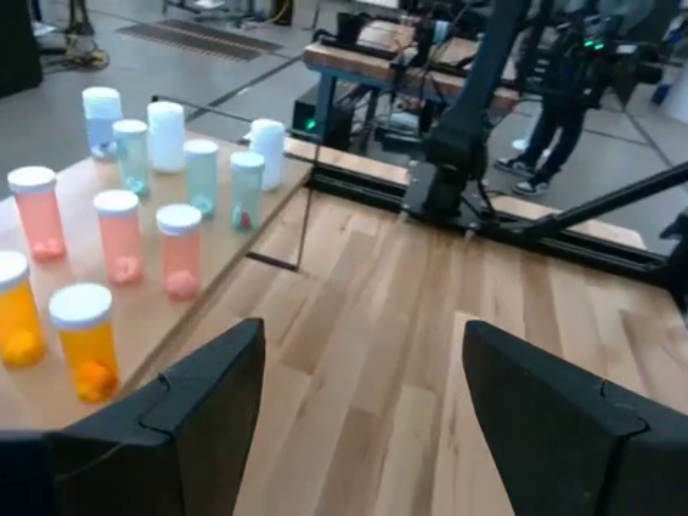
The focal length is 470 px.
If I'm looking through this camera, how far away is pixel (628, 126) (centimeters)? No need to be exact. 441 cm
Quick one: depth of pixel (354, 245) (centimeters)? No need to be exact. 67 cm
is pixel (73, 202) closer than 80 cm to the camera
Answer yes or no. yes
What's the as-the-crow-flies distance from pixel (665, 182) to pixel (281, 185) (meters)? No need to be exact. 0.53 m
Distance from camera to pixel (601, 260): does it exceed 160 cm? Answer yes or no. no
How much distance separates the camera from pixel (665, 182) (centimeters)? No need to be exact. 63 cm
